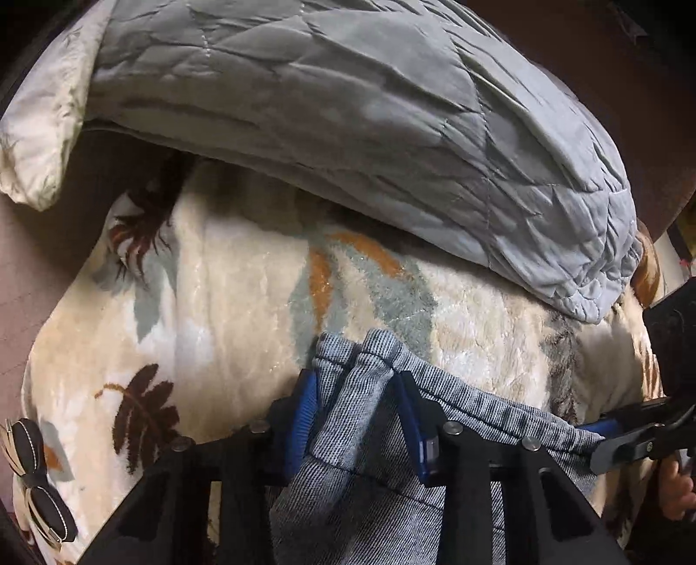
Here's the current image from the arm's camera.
Which has the larger distance to the camera, the cream leaf-print blanket seen at (209, 313) or the pants seen at (361, 439)? The cream leaf-print blanket
Can you estimate how far the folded grey quilt seen at (348, 122) is from the pants seen at (361, 439)? Approximately 13 cm
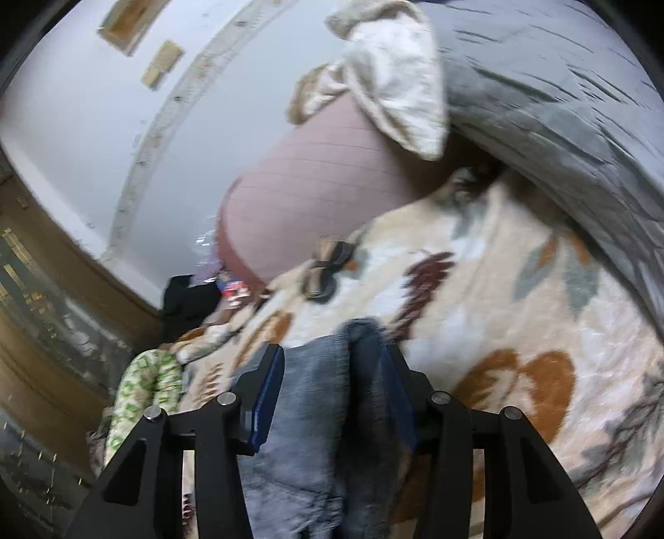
Which has the larger distance to the camera, the spot at pixel (520, 222) or the spot at pixel (216, 154)? The spot at pixel (216, 154)
Can you estimate how far the spot at pixel (235, 212) is from the pink bolster seen at (307, 199)? Approximately 20 cm
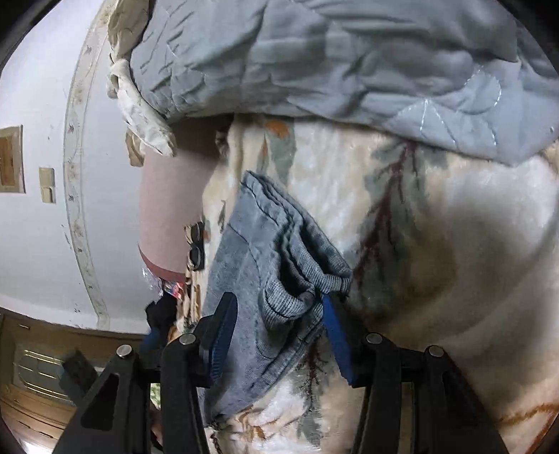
Which has the larger distance to the camera, the spot at pixel (199, 302) or the leaf-print blanket seen at (439, 218)? The spot at pixel (199, 302)
Can you estimate how far the grey quilt seen at (315, 61) is from the leaf-print blanket seen at (439, 218)? Approximately 10 cm
